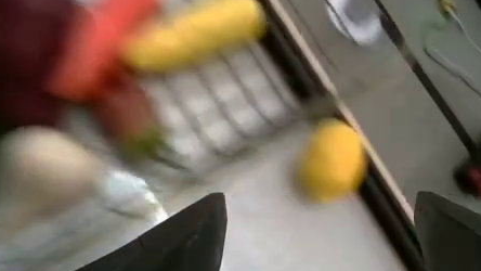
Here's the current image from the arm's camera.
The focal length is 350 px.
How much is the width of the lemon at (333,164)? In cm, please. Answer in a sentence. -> The estimated width of the lemon at (333,164) is 5.6 centimeters.
